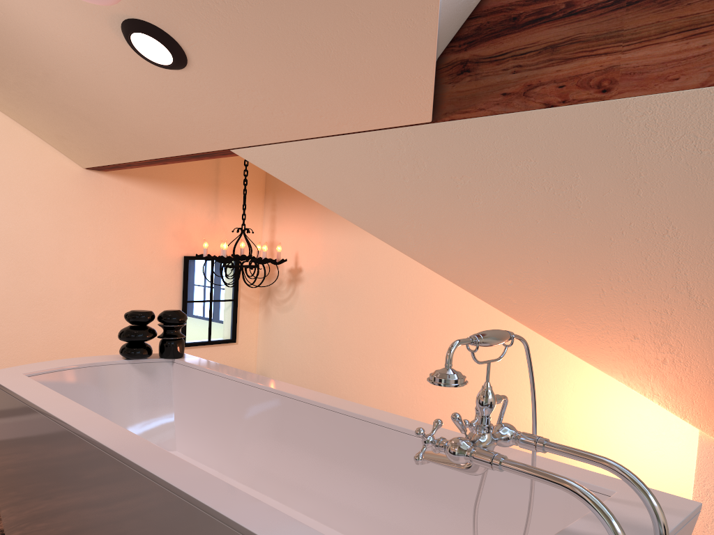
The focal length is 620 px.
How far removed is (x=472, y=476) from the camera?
5.29 feet

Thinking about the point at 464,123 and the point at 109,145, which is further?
the point at 109,145

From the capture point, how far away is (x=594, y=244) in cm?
183

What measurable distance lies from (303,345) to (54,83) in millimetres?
2300

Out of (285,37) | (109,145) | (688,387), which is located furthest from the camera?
(109,145)

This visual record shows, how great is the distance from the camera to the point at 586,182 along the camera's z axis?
172cm

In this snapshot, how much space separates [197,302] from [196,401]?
1929 mm

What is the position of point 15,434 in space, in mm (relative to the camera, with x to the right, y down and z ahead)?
(-1076, 449, 1949)

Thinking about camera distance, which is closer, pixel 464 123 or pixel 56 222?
pixel 464 123

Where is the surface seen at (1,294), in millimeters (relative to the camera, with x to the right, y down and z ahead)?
(-1975, 12, 3436)

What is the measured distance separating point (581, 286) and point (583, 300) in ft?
0.19

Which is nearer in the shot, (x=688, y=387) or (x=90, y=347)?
(x=688, y=387)

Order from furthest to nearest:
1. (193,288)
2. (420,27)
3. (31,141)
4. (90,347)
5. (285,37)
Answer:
(193,288) → (90,347) → (31,141) → (285,37) → (420,27)

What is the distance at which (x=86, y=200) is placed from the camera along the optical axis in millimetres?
3724

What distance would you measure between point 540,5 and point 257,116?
1.08 metres

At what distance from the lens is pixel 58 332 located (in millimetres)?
3679

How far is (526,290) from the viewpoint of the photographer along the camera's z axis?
213 cm

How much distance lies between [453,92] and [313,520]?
1405 mm

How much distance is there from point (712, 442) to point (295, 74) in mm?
1858

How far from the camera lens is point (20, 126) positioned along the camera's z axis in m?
3.44

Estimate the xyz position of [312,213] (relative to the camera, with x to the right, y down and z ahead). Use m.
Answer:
(-0.31, -0.55, 4.29)

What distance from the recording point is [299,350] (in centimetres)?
441

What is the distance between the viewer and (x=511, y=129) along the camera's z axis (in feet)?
5.74
